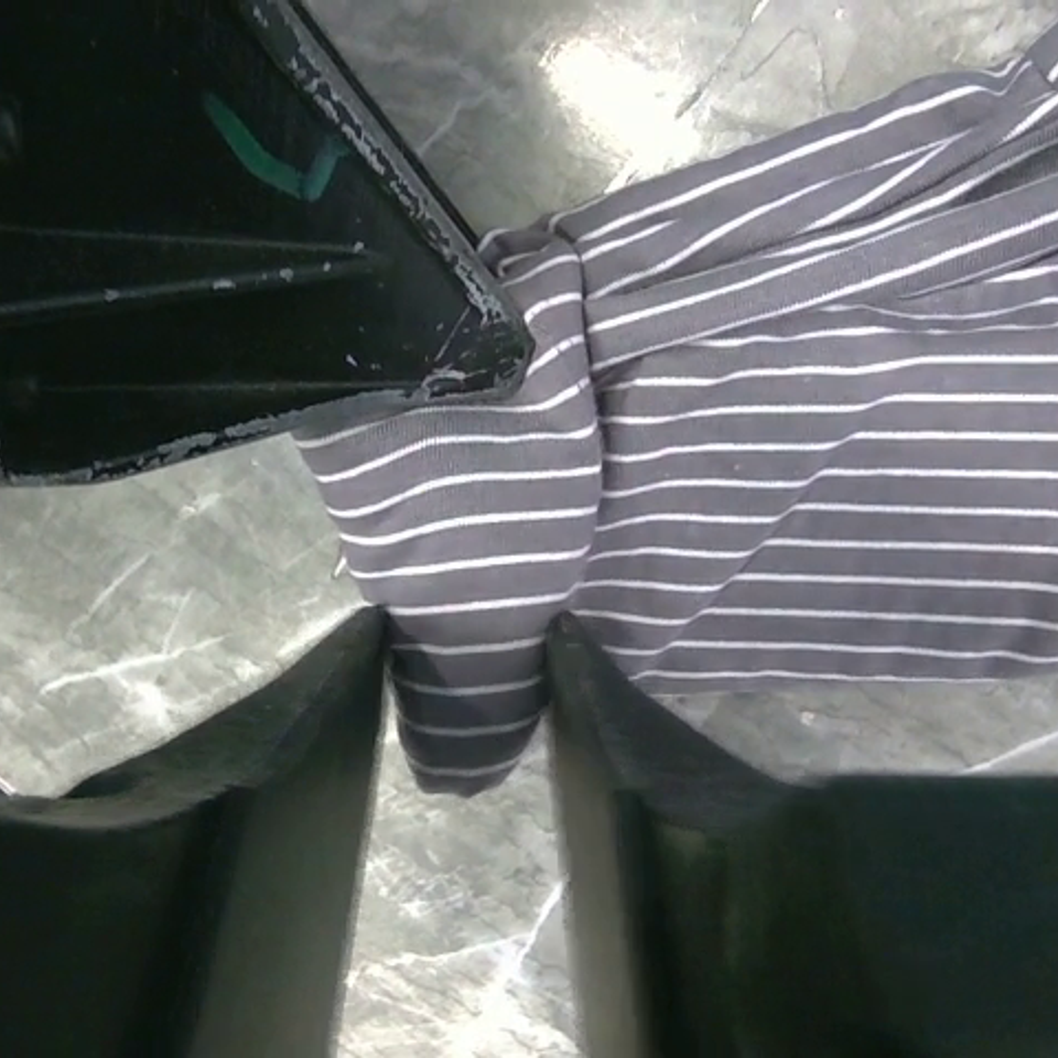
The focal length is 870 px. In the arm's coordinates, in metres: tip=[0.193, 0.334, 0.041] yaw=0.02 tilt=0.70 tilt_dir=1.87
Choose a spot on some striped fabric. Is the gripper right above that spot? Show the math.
Striped fabric: at (843, 424)
Going straight down, the gripper lands at: (464, 631)
Gap right in the picture ~ 0.061 m
Gap up in the picture ~ 0.036 m
Picture right, in the arm's axes = (cos(yaw), sin(yaw)) = (cos(0.02), sin(0.02)) = (1.000, 0.020)
Picture up, in the arm's axes = (-sin(yaw), cos(yaw)) = (-0.020, 1.000)
Move = gap right * picture right + gap up * picture up = 0.061 * (1.000, 0.020) + 0.036 * (-0.020, 1.000) = (0.060, 0.037) m
Goal = tip + move = (0.193, 0.334) + (0.060, 0.037) = (0.253, 0.371) m
Distance to move = sqrt(0.060**2 + 0.037**2) = 0.070 m
Lined up (within 0.02 m)? 0.070 >= 0.02, so no
